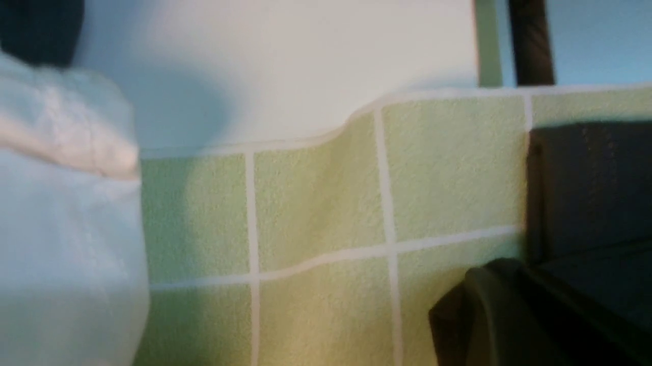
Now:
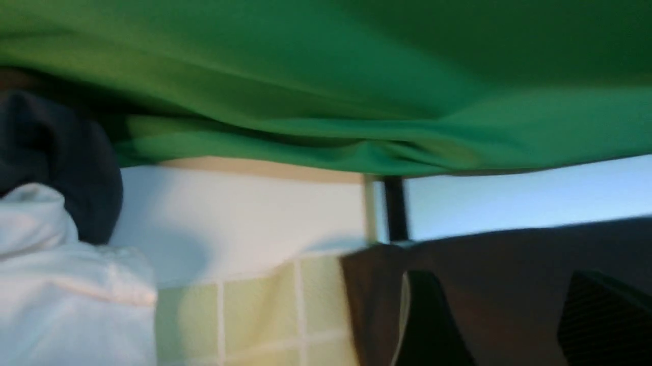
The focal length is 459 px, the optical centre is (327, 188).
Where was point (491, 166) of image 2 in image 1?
out of view
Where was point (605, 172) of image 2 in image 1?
out of view
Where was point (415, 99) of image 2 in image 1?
out of view
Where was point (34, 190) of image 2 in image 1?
out of view
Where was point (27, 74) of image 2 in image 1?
out of view
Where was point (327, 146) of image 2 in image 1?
out of view
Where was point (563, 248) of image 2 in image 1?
out of view
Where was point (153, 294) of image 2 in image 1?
[132, 151]
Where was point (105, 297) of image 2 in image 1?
[41, 147]
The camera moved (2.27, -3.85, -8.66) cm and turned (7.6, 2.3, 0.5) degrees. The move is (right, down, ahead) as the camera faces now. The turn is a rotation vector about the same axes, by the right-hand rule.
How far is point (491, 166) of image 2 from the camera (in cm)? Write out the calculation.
Match in image 1: out of view, so can't triangulate
Estimated depth ≈ 23.4 cm
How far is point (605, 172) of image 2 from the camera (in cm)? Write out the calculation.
Match in image 1: out of view, so can't triangulate
Estimated depth ≈ 24.4 cm
